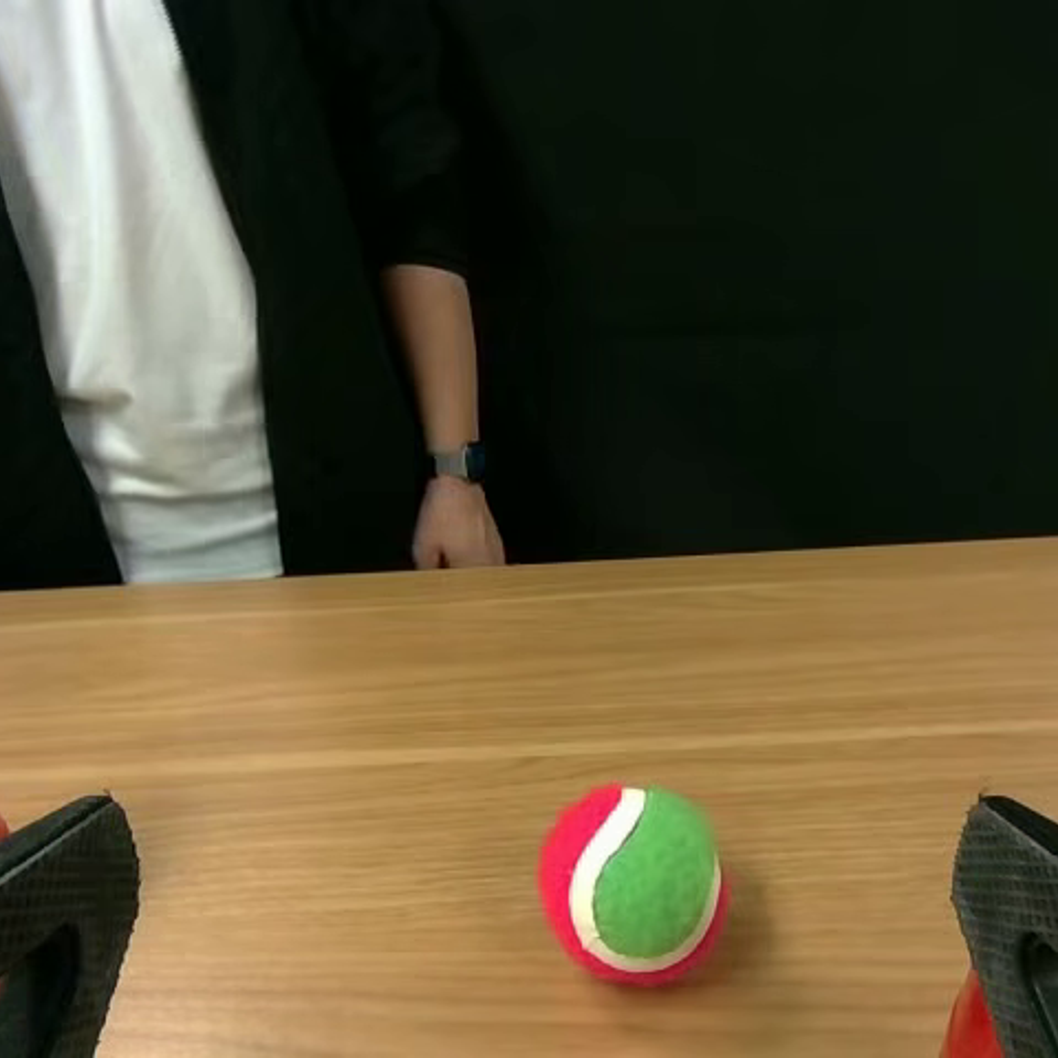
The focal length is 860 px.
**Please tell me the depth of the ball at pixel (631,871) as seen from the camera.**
10.8 inches from the camera.

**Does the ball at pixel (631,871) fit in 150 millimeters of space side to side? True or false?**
true

